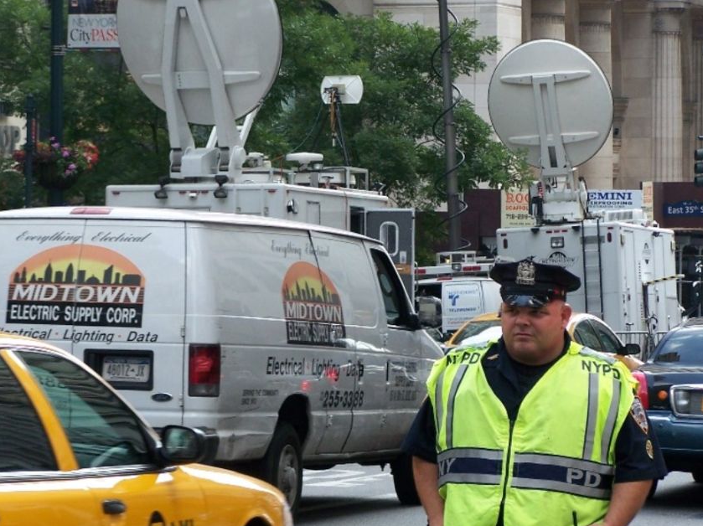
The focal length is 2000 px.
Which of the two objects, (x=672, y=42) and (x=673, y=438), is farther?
(x=672, y=42)

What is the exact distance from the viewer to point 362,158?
126 feet

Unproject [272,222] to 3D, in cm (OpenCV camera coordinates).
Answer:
(-54, -28, 1374)

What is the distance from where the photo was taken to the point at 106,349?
1272cm

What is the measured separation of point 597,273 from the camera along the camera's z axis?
1112 inches

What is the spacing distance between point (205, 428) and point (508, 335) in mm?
7235

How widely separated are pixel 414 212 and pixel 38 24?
9828mm

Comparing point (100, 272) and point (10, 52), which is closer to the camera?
point (100, 272)

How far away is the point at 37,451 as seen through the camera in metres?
6.99

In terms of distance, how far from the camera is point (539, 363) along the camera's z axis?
18.6 ft

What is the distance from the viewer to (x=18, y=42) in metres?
30.0

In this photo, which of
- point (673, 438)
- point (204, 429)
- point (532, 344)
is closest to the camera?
point (532, 344)

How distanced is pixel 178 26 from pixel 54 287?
271 inches

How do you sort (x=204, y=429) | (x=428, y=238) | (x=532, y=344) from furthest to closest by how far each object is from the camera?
(x=428, y=238) → (x=204, y=429) → (x=532, y=344)

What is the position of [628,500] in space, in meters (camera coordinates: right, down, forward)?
(0.78, 0.67, 5.60)

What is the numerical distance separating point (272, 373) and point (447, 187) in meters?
22.8

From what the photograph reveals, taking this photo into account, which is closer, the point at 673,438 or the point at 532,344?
the point at 532,344

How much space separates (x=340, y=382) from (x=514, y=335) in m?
8.97

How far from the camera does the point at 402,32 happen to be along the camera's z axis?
130 ft

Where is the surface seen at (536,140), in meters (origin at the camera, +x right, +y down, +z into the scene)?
(2.64, -1.75, 28.50)

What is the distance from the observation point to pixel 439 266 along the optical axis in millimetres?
31421

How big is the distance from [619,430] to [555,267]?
50 cm

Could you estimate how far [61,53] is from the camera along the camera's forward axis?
21.4 meters
